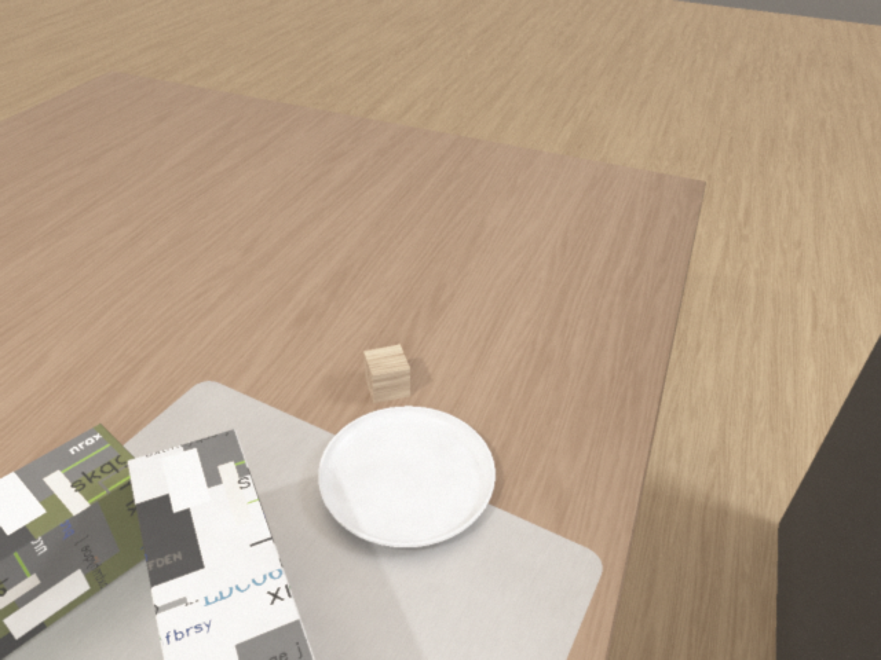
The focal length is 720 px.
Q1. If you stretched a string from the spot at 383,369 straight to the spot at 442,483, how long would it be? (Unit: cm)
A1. 12 cm

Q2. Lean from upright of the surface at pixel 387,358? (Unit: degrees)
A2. 90°

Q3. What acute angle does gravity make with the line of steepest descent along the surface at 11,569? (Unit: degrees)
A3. 0°

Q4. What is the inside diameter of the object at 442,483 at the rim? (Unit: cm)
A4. 14 cm

